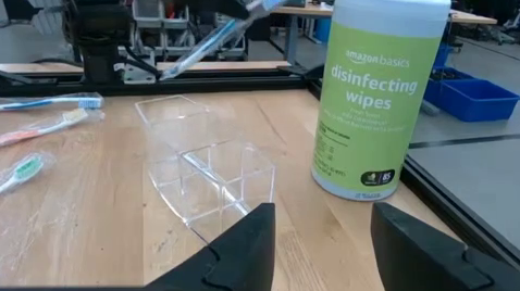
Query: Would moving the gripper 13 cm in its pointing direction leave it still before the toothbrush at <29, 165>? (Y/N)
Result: Y
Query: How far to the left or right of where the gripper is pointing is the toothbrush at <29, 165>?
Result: left 0.286 m
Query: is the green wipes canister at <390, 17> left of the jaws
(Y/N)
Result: N
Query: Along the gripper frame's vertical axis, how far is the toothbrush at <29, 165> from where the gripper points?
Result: down 0.084 m
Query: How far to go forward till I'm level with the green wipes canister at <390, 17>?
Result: 0.220 m
